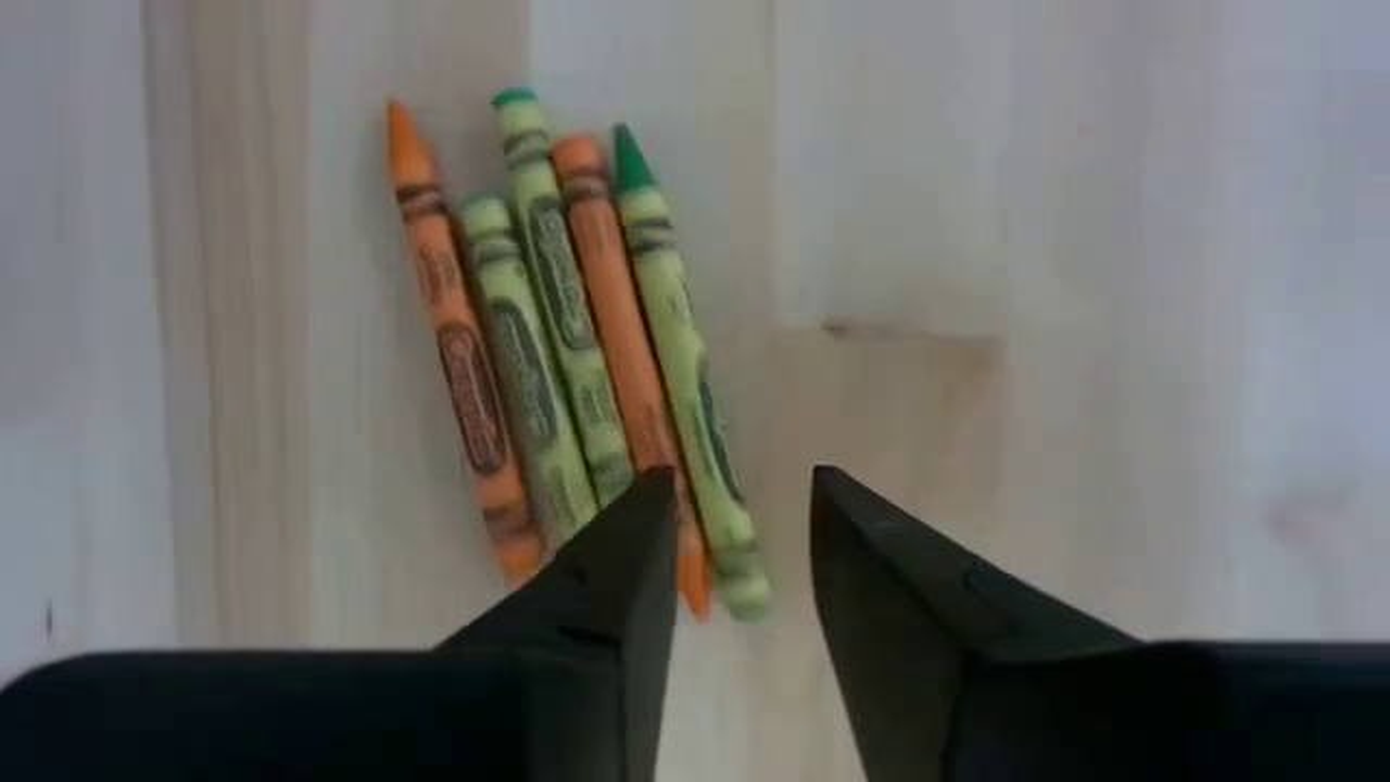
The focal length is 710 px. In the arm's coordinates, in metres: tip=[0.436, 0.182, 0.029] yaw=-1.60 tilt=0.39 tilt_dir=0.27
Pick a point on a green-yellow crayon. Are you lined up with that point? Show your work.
Green-yellow crayon: at (557, 478)
Spot straight below the gripper: (763, 487)
Gap right in the picture ~ -0.037 m
Gap up in the picture ~ 0.002 m
Picture right, in the arm's axes = (cos(yaw), sin(yaw)) = (cos(-1.60), sin(-1.60)) = (-0.029, -1.000)
Picture up, in the arm's axes = (-sin(yaw), cos(yaw)) = (1.000, -0.029)
Move = gap right * picture right + gap up * picture up = -0.037 * (-0.029, -1.000) + 0.002 * (1.000, -0.029) = (0.003, 0.037) m
Goal = tip + move = (0.436, 0.182) + (0.003, 0.037) = (0.439, 0.219) m
Length of the move = sqrt(0.003**2 + 0.037**2) = 0.037 m
Lined up (within 0.02 m)? 0.037 >= 0.02, so no
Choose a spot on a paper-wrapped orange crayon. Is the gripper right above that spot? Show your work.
Paper-wrapped orange crayon: at (517, 544)
Spot straight below the gripper: (763, 487)
Gap right in the picture ~ -0.045 m
Gap up in the picture ~ -0.010 m
Picture right, in the arm's axes = (cos(yaw), sin(yaw)) = (cos(-1.60), sin(-1.60)) = (-0.029, -1.000)
Picture up, in the arm's axes = (-sin(yaw), cos(yaw)) = (1.000, -0.029)
Move = gap right * picture right + gap up * picture up = -0.045 * (-0.029, -1.000) + (-0.010) * (1.000, -0.029) = (-0.009, 0.045) m
Goal = tip + move = (0.436, 0.182) + (-0.009, 0.045) = (0.427, 0.227) m
Length of the move = sqrt((-0.009)**2 + 0.045**2) = 0.046 m
Lined up (within 0.02 m)? 0.046 >= 0.02, so no
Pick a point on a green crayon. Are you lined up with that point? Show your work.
Green crayon: at (643, 209)
Spot straight below the gripper: (763, 487)
Gap right in the picture ~ -0.021 m
Gap up in the picture ~ 0.050 m
Picture right, in the arm's axes = (cos(yaw), sin(yaw)) = (cos(-1.60), sin(-1.60)) = (-0.029, -1.000)
Picture up, in the arm's axes = (-sin(yaw), cos(yaw)) = (1.000, -0.029)
Move = gap right * picture right + gap up * picture up = -0.021 * (-0.029, -1.000) + 0.050 * (1.000, -0.029) = (0.051, 0.020) m
Goal = tip + move = (0.436, 0.182) + (0.051, 0.020) = (0.487, 0.202) m
Length of the move = sqrt(0.051**2 + 0.020**2) = 0.055 m
Lined up (within 0.02 m)? 0.055 >= 0.02, so no
